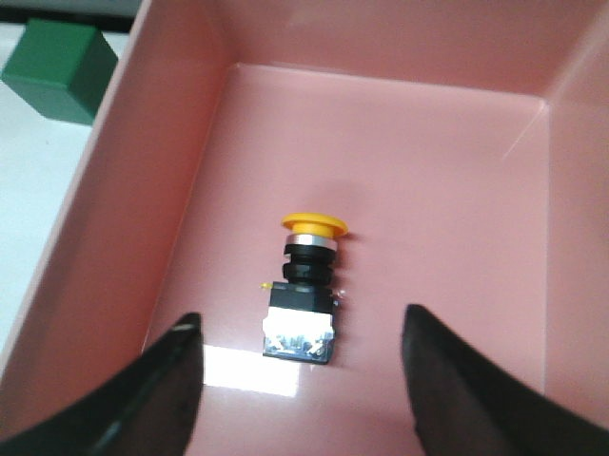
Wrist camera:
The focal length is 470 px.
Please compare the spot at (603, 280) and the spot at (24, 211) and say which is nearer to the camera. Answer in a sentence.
The spot at (603, 280) is in front.
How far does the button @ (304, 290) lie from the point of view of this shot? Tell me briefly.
Roughly 25.1 cm.
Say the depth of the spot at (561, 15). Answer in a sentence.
The spot at (561, 15) sits about 24.8 cm away.
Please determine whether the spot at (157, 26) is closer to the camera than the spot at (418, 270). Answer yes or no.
yes
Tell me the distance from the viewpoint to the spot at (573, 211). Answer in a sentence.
I'd say 25.0 cm.
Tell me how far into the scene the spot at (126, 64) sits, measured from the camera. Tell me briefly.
Roughly 22.2 cm from the viewpoint.
